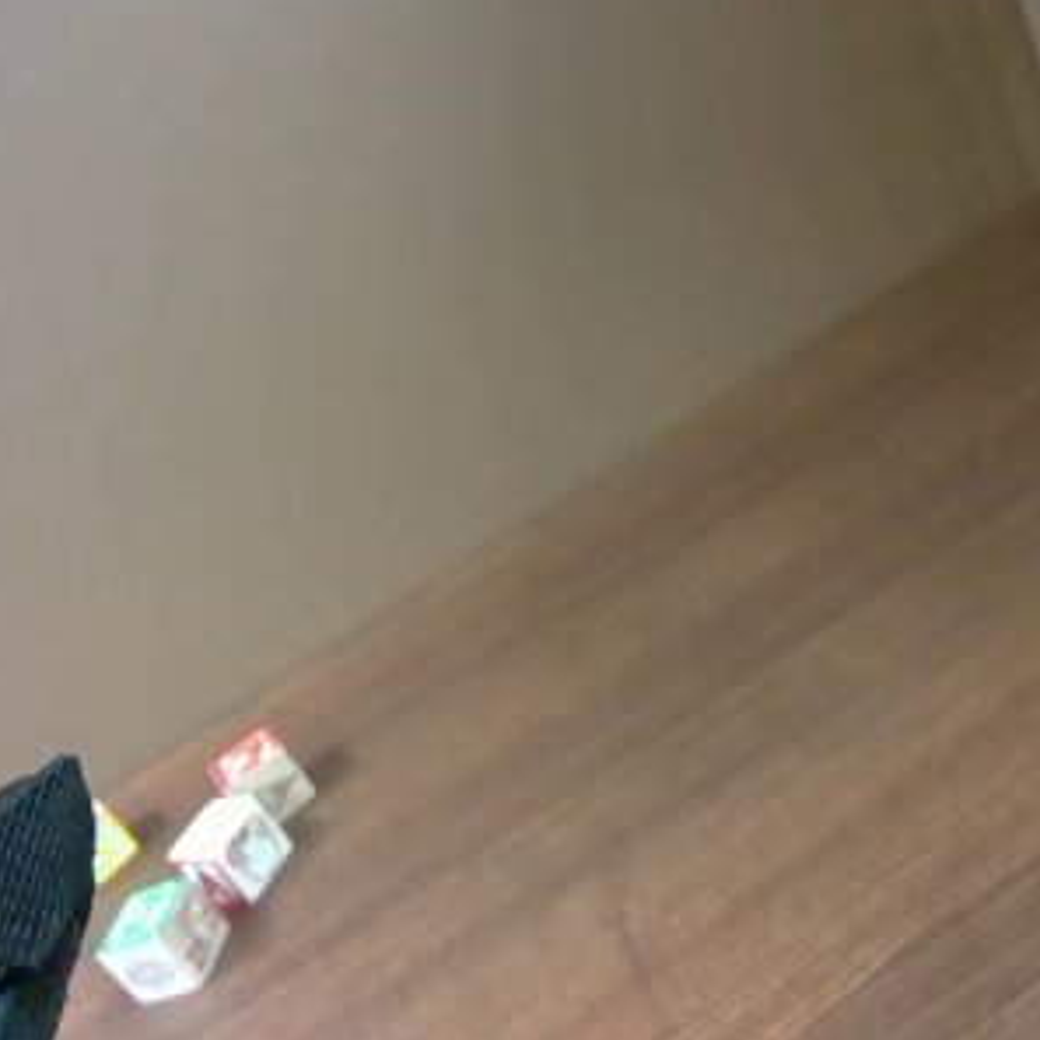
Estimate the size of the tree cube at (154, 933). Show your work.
True size ≈ 4.2 cm
Endpoints: (125, 904), (204, 983)
Size in the image = √((204 − 125)² + (983 − 904)²) = 112 px
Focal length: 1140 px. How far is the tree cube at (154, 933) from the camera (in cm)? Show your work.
Depth = focal length × true size ÷ size in the image = 1140 × 4.2 ÷ 112 = 42.8 cm
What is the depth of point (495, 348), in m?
0.620
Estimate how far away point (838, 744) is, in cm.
37.8
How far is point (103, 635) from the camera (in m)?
0.583
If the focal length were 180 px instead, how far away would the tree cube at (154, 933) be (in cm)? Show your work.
Depth = focal length × true size ÷ size in the image = 180 × 4.2 ÷ 112 = 6.8 cm
